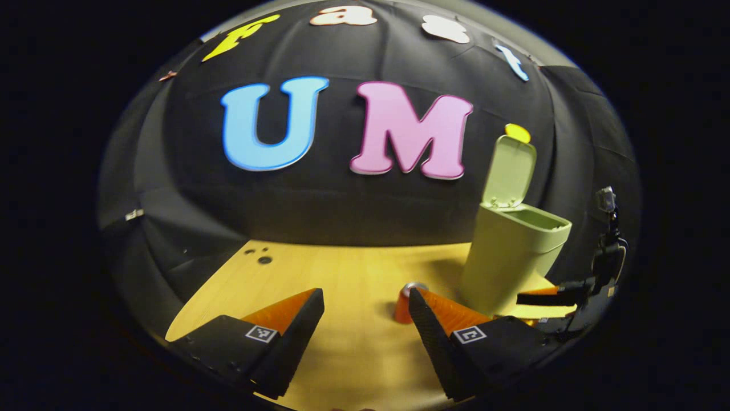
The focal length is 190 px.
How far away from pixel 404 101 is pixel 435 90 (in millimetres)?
123

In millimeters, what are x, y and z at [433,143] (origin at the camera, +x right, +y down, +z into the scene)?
(205, -231, 485)

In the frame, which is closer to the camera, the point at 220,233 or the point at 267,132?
the point at 267,132

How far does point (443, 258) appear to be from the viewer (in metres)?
0.621

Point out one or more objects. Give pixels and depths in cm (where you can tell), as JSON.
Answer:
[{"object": "can", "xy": [402, 302], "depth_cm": 31.3}, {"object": "bin", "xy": [510, 257], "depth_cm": 25.0}, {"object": "stand", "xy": [606, 199]}]

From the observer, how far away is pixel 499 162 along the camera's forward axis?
1.088ft

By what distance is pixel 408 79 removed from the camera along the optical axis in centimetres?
40.6

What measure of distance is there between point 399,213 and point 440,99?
448 millimetres

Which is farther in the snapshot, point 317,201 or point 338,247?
point 338,247

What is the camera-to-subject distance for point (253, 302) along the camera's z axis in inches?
13.60

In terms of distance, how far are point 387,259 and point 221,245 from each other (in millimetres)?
664

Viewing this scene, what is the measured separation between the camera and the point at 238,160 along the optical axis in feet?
1.455

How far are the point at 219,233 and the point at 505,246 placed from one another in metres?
0.890

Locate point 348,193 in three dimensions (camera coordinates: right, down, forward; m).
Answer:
(-0.050, -0.063, 0.552)

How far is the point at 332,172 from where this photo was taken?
0.519 metres

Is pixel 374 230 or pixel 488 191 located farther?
pixel 374 230

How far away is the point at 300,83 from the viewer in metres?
0.384

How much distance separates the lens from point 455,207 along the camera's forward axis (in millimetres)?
569
